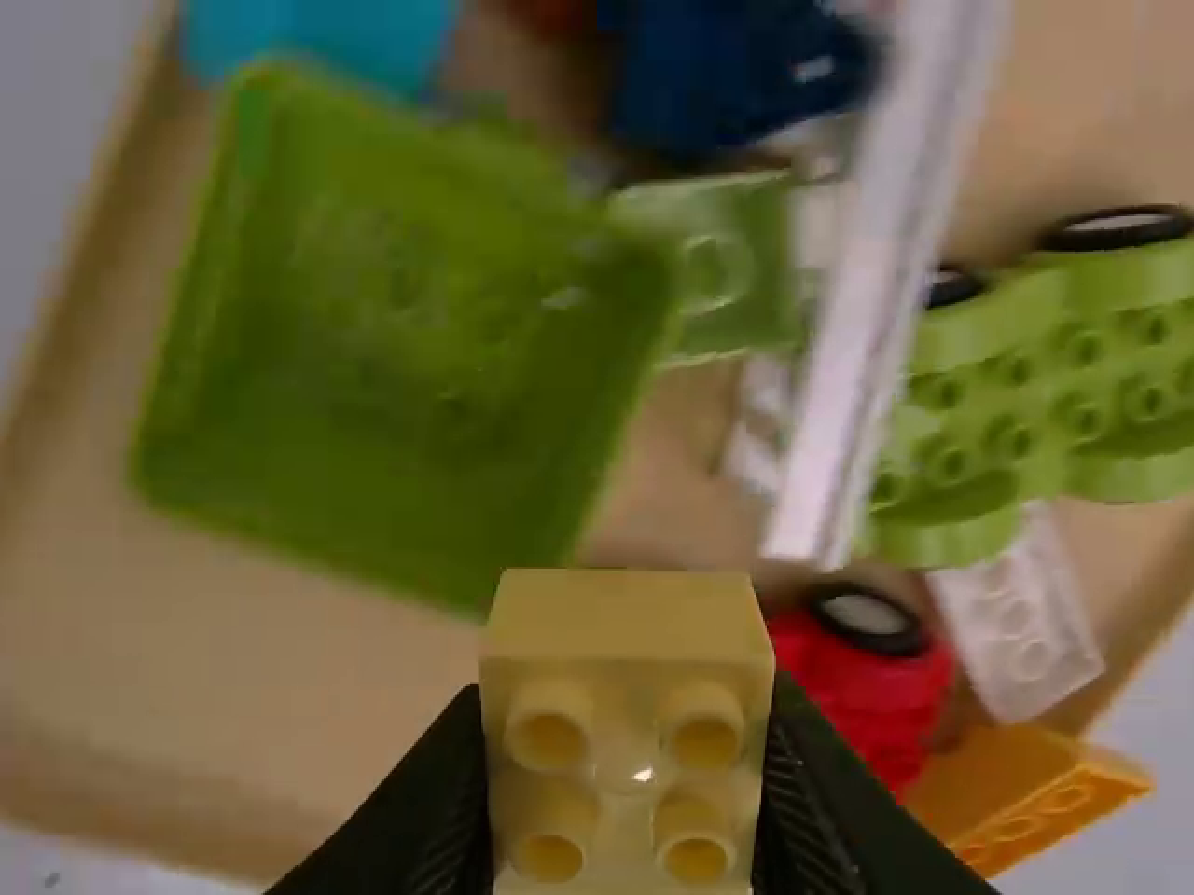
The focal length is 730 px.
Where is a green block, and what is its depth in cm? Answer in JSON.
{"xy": [416, 334], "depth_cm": 13.5}
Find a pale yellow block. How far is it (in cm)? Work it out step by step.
Position in the image: (627, 679)
Opposite edges: (485, 732), (765, 732)
Span in pixels = 765 - 485 = 280 px
True span ≈ 3.0 cm
Depth = focal length · true span / span in pixels = 730 · 3.0 / 280 = 7.8 cm
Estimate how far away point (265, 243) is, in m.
0.125
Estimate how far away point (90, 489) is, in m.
0.150
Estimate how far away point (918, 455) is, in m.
0.155
